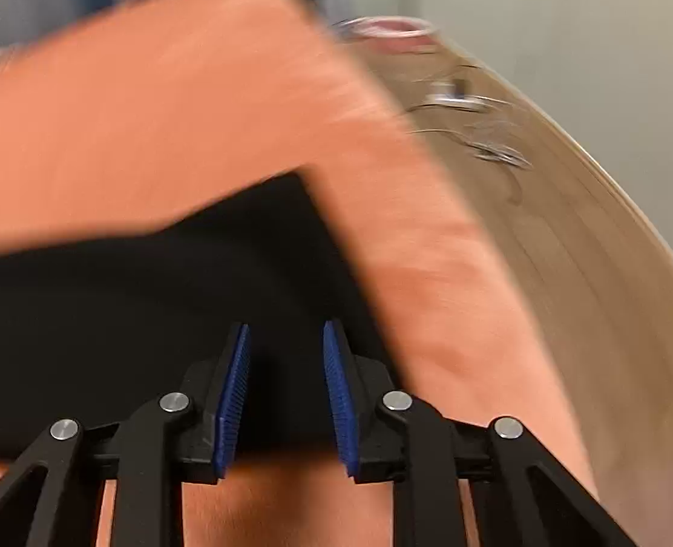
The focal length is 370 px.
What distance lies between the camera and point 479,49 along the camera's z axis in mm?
1212

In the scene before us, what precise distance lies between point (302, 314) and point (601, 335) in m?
0.79

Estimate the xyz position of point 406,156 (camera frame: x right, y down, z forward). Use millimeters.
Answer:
(50, -79, 246)

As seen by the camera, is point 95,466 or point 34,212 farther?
point 34,212

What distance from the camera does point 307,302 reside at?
0.16 meters

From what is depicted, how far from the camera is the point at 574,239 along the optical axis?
81.6 cm

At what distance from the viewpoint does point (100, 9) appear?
4.348 feet

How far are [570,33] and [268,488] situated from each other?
3.900ft

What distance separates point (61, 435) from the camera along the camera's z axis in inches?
2.28

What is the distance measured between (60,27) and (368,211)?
90.21 inches

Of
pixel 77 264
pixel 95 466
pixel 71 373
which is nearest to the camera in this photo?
pixel 95 466

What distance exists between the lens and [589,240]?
0.81 metres

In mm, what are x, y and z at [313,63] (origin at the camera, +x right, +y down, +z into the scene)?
(-20, -230, 364)

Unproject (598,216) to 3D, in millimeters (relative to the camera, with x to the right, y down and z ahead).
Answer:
(753, -138, 857)

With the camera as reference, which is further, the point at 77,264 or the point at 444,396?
the point at 77,264

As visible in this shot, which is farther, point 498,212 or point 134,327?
point 498,212

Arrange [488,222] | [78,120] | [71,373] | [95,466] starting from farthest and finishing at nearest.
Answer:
[488,222] → [78,120] → [71,373] → [95,466]

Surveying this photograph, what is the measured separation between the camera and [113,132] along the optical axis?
0.31 m

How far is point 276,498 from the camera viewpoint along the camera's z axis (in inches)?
4.81

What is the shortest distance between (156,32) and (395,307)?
2.536 feet

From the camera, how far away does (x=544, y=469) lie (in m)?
0.06

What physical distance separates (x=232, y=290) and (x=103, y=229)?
12.8cm

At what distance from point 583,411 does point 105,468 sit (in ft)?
2.52
